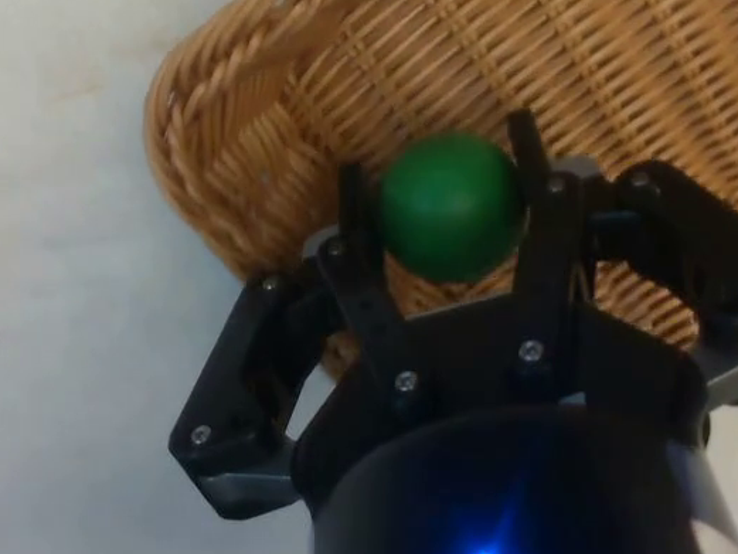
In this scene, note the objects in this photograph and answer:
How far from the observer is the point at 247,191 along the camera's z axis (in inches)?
10.16

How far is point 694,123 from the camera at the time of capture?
0.286 m

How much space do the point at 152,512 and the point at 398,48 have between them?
248 mm

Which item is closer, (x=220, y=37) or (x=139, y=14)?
(x=220, y=37)

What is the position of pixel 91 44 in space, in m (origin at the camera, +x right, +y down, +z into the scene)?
(-0.092, -0.077, 0.287)

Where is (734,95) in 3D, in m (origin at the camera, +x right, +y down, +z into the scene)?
(0.116, -0.057, 0.281)

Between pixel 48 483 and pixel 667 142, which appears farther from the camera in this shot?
pixel 48 483

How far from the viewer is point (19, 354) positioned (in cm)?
35.3

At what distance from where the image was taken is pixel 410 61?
273 mm

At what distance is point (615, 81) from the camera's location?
0.276 m

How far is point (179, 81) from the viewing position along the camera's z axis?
0.226 meters

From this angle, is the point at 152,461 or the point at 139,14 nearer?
the point at 139,14

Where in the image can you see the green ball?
[451, 207]

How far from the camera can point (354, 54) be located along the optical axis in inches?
10.76

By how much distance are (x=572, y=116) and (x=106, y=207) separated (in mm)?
169

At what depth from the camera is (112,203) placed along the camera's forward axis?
31.7 centimetres

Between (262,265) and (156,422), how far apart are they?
0.148 meters

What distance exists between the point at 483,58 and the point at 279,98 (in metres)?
0.066
